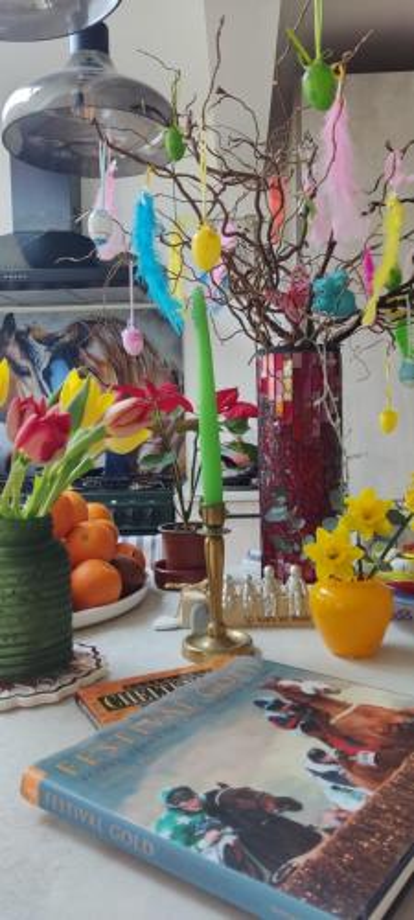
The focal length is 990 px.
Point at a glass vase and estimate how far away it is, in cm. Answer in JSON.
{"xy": [297, 449], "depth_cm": 108.8}
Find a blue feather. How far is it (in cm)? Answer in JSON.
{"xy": [153, 262], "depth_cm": 119.2}
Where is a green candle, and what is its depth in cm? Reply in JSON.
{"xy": [207, 407], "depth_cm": 88.3}
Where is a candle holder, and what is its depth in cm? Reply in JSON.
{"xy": [216, 571], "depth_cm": 91.0}
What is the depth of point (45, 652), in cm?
86.1
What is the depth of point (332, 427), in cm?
109.7
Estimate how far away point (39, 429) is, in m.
0.801
